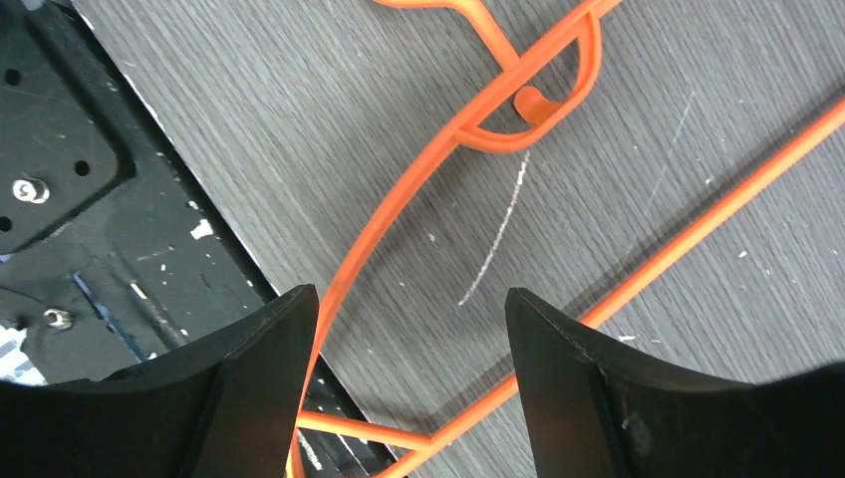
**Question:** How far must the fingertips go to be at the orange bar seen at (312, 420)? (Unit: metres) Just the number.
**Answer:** 0.076

